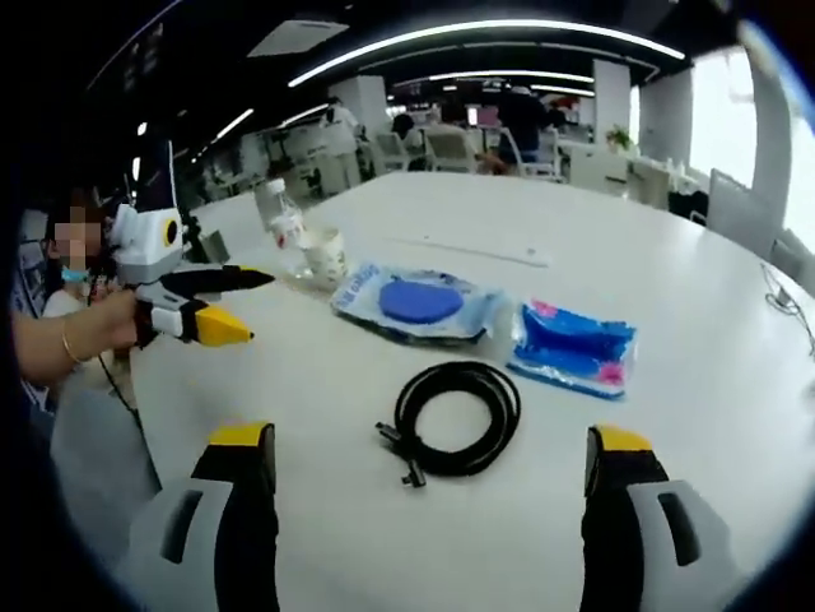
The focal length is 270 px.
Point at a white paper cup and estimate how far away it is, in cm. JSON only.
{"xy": [326, 245], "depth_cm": 34.8}
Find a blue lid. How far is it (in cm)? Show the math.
Pixel: (409, 302)
Edges: (380, 297), (458, 309)
Size in pixels = √((458 − 380)² + (309 − 297)²) = 79 px
True size ≈ 10.3 cm
Depth = focal length × true size / size in pixels = 270 × 10.3 / 79 = 35.2 cm
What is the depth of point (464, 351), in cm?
28.2
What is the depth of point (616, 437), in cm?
7.8
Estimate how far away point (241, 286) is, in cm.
24.7
